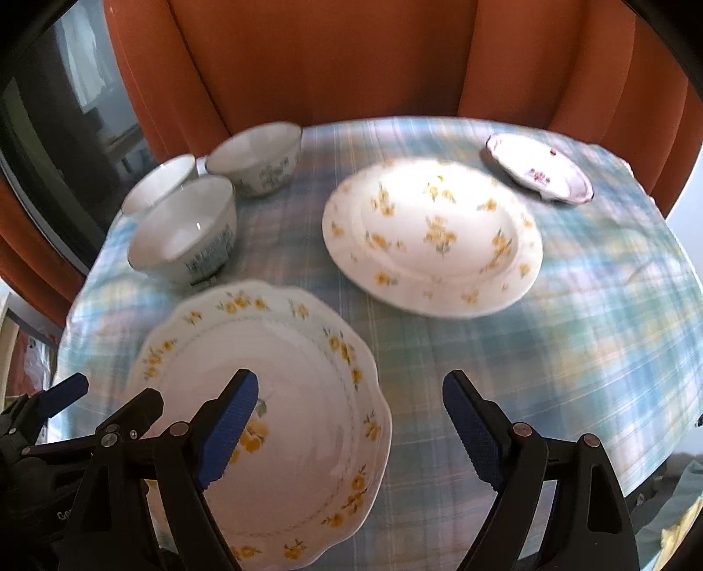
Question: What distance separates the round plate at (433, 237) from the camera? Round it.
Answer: 0.25 meters.

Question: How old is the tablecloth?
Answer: Can't tell from the photo.

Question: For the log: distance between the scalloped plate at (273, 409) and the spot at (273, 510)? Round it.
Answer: 0.08 meters.

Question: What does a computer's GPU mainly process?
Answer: Graphics and parallel computations.

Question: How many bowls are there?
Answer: Three bowls.

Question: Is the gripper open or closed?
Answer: The gripper is open.

